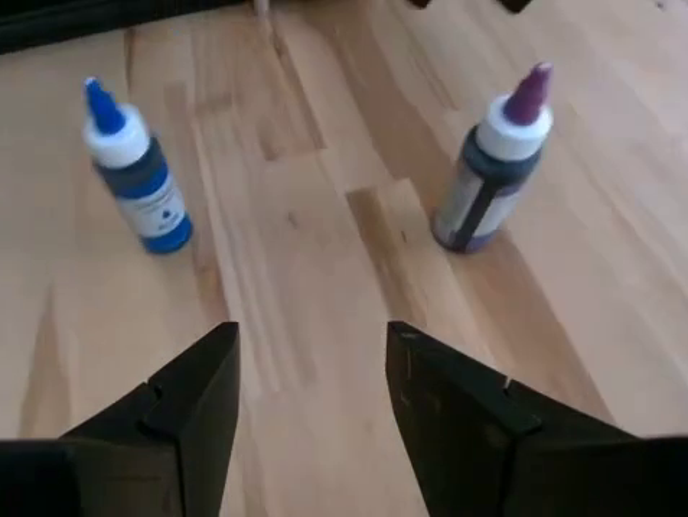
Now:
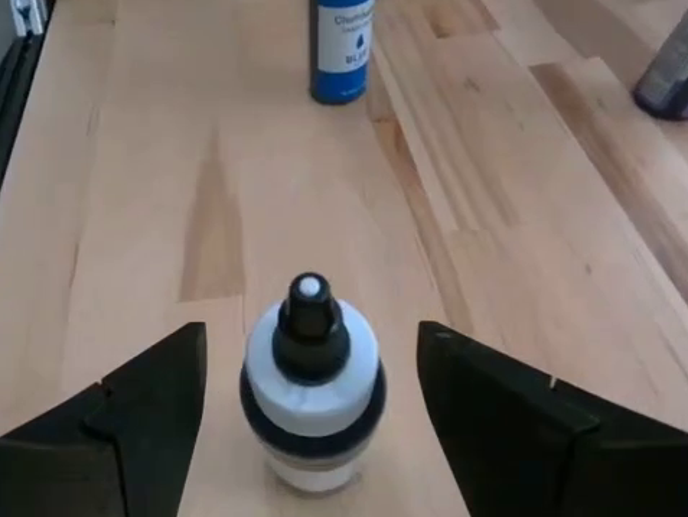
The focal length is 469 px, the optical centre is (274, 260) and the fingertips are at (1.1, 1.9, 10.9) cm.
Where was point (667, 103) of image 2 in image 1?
[451, 243]
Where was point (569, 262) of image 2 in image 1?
[353, 420]
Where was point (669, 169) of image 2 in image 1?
[448, 303]
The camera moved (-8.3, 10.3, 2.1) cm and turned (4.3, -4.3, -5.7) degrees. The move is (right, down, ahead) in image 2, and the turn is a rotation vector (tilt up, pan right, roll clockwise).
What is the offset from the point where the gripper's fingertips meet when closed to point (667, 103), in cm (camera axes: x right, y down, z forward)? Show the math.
Same point in image 1: (451, 243)
Lens distortion: small
With the camera's turn undone = (451, 243) rotated by (-4.3, 4.3, 5.7) degrees = (492, 298)
Shift in y = 298 − 103 = 195 px
Pixels from centre = 298 − 260 = 38 px
Depth = (focal length × move down − pixels from centre × move ahead) ÷ shift = (469 × 10.3 − 38 × 2.1) ÷ 195 = (4830.7 − 79.8) ÷ 195 = 4750.9 ÷ 195 = 24.4 cm
Right of the camera ≈ 20.7 cm
Down from the camera ≈ -8.3 cm
From the fingertips = (right, down, depth) − fingertips = (20.7, -8.3, 24.4) − (1.1, 1.9, 10.9) = (19.6, -10.2, 13.5) cm
Would closing now pinch that exact spot? no
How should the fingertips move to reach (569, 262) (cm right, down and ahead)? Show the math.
Same point in image 1: (353, 420)
Lens distortion: small
With the camera's turn undone = (353, 420) rotated by (-4.3, 4.3, 5.7) degrees = (374, 472)
Shift in y = 472 − 262 = 210 px
Pixels from centre = 472 − 260 = 212 px
Depth = (focal length × move down − pixels from centre × move ahead) ÷ shift = (469 × 10.3 − 212 × 2.1) ÷ 210 = (4830.7 − 445.2) ÷ 210 = 4385.5 ÷ 210 = 20.9 cm
Right of the camera ≈ 13.3 cm
Down from the camera ≈ 0.1 cm
From the fingertips = (right, down, depth) − fingertips = (13.3, 0.1, 20.9) − (1.1, 1.9, 10.9) = (12.2, -1.8, 10.0) cm
Would closing now pinch that exact spot? no
